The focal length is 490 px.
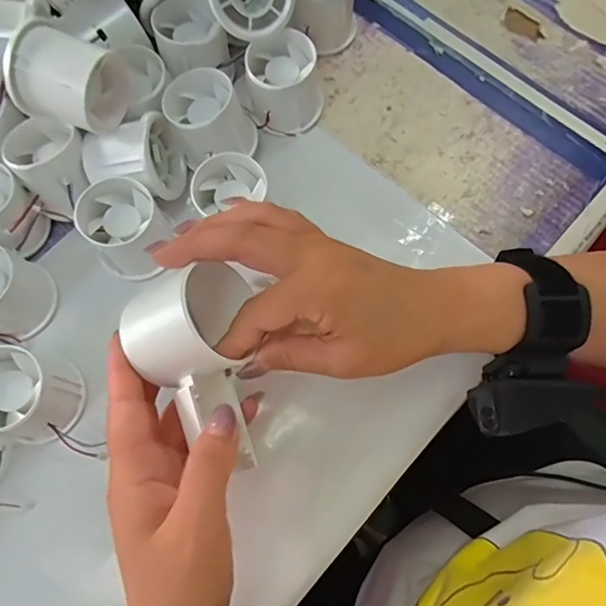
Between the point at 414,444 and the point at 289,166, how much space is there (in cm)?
21.9

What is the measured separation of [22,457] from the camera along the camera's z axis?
1.034 ft

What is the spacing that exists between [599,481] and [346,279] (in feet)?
1.158

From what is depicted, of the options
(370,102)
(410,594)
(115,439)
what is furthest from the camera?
(370,102)

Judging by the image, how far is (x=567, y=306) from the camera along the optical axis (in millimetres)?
252

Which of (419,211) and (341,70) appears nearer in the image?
(419,211)

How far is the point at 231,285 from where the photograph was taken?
282 mm

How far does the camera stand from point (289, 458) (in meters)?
0.323

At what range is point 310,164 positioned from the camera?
0.379 metres

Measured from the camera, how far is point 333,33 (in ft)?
1.313

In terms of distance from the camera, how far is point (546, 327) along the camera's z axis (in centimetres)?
25.4

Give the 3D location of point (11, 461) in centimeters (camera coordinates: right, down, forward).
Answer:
(-18.6, 10.2, 31.4)

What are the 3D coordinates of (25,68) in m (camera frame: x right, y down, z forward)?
(-0.162, -0.137, 0.295)

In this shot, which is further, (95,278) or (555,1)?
(555,1)

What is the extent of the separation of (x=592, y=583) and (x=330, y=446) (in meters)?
0.159

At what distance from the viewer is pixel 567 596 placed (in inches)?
8.10

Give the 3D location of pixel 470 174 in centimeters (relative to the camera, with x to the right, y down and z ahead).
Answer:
(13.0, -9.9, 38.4)

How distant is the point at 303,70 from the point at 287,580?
34.0 centimetres

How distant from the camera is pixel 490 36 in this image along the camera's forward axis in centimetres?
42.3

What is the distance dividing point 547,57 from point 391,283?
0.995 feet

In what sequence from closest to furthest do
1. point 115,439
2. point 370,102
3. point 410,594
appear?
point 115,439
point 410,594
point 370,102

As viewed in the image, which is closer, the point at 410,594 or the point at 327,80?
the point at 410,594

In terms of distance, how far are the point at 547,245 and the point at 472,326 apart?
154mm
